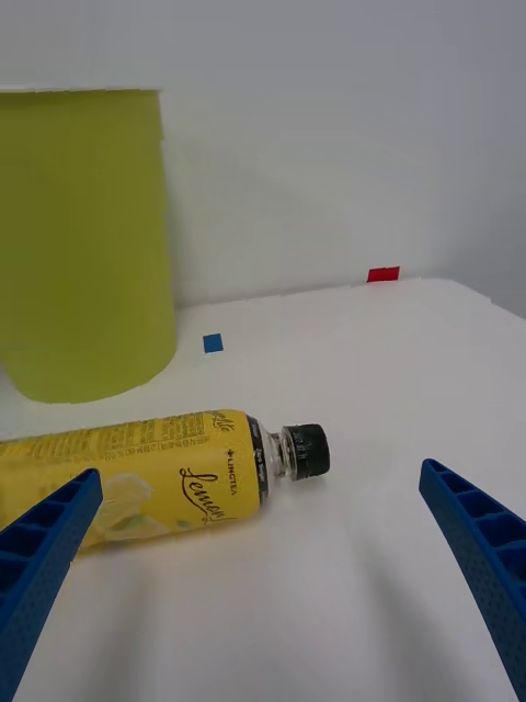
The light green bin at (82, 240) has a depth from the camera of 300 mm.
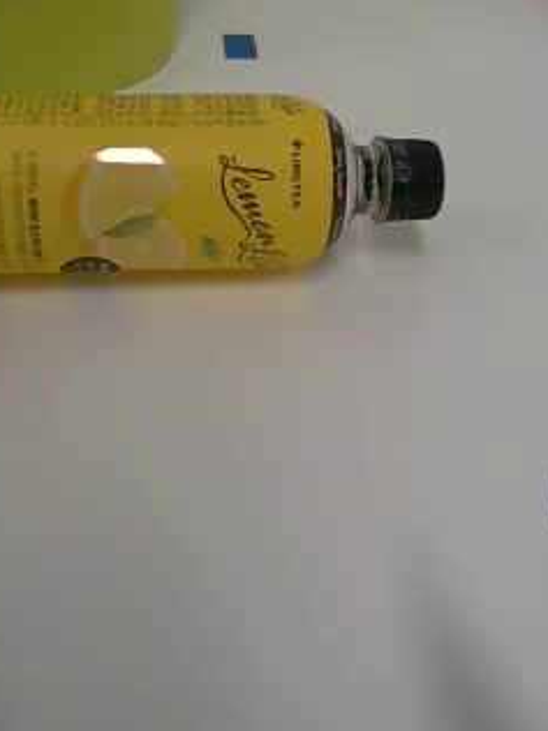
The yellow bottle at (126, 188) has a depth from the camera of 292 mm.
